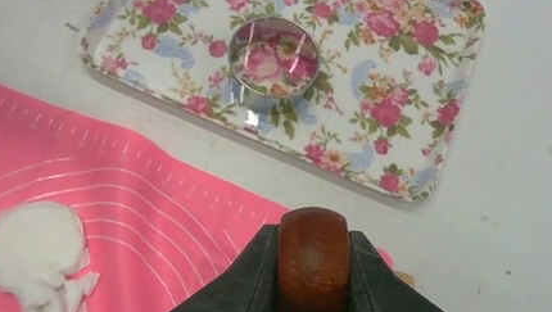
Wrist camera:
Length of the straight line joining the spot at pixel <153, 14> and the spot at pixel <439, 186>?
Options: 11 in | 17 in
11 in
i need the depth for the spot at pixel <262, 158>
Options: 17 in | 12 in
17 in
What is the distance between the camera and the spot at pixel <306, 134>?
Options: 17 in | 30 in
17 in
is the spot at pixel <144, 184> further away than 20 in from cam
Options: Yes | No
No
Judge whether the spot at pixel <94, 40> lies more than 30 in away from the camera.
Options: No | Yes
No
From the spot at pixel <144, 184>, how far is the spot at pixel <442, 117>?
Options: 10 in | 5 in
10 in
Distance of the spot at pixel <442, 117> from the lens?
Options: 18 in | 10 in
18 in
